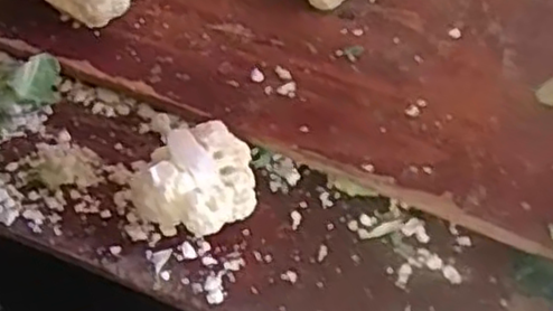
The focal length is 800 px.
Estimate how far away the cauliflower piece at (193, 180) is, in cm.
61.2
